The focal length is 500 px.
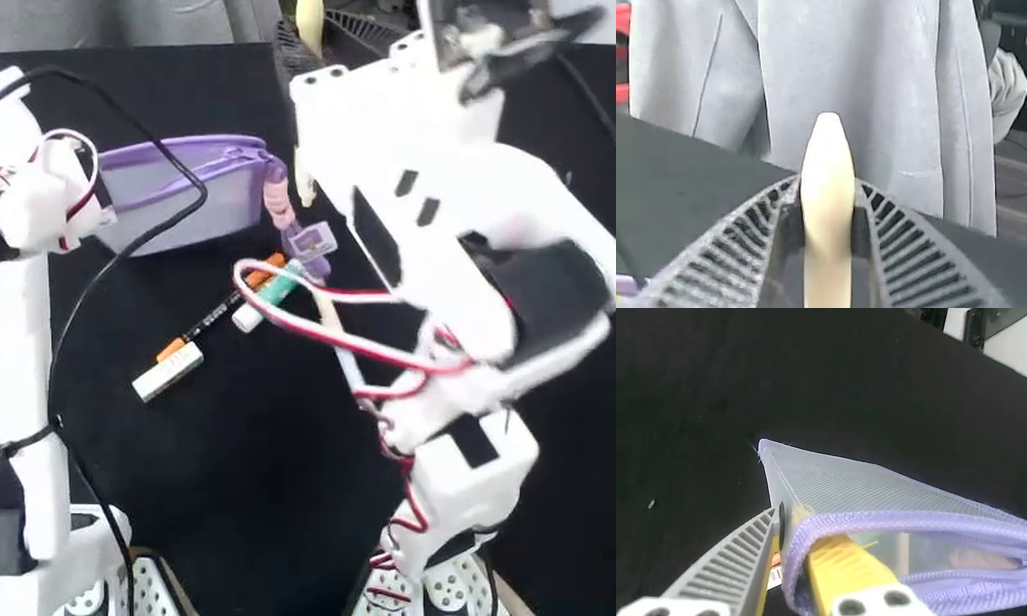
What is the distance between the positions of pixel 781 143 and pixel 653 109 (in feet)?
0.742

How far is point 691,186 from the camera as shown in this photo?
580mm

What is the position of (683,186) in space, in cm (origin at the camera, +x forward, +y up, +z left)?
(58.1, -3.5, 15.5)

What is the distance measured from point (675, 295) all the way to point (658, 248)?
1.487 feet

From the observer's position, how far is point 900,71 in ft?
2.205

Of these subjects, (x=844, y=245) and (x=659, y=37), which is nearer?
(x=844, y=245)

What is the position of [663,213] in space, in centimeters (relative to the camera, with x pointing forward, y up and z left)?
(55.4, -6.2, 16.7)

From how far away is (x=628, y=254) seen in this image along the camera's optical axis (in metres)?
0.518

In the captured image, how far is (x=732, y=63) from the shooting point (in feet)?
2.662

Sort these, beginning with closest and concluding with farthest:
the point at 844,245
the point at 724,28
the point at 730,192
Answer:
the point at 844,245 → the point at 730,192 → the point at 724,28

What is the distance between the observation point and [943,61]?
0.676 m

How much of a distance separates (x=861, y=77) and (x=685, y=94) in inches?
12.57

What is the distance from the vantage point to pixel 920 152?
0.720 metres

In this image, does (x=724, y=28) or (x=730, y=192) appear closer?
(x=730, y=192)

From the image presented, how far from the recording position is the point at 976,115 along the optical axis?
0.716m

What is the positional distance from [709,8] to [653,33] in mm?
94

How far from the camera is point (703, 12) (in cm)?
77.4

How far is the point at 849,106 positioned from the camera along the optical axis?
2.462 feet

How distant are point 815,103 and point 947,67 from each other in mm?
203

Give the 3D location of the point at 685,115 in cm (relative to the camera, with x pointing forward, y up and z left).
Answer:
(88.1, 6.8, 23.2)

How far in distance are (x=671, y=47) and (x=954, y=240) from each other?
21.41 inches

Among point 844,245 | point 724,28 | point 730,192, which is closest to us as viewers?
point 844,245
